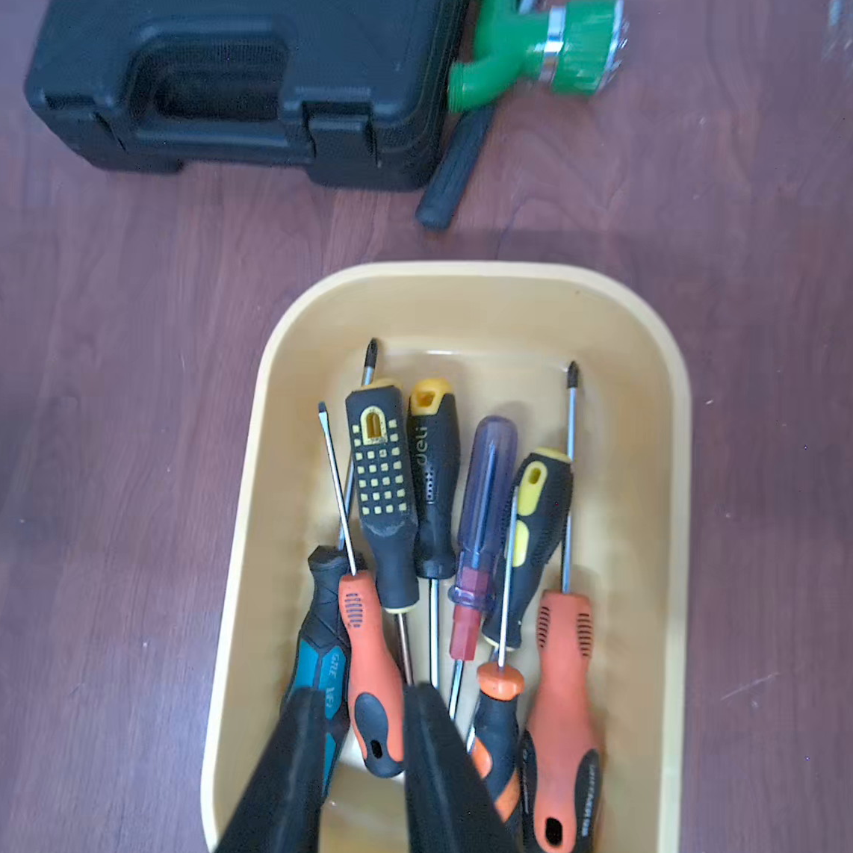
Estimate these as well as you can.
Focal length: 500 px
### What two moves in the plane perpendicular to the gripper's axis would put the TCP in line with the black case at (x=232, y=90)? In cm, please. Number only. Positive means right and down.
-8.1, -12.3

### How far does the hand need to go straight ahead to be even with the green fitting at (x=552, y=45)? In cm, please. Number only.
24.2

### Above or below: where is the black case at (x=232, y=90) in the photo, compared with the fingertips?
Above.

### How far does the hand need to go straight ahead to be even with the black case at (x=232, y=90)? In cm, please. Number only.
27.7

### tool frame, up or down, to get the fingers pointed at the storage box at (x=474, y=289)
up

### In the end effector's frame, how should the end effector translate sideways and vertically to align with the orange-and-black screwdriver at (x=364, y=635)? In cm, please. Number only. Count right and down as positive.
-0.4, 8.8

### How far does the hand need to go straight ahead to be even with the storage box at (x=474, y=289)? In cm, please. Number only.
15.1

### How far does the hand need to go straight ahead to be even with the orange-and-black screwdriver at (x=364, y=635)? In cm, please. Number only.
10.0

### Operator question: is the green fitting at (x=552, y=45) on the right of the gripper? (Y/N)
Y.

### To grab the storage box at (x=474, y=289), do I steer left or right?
right

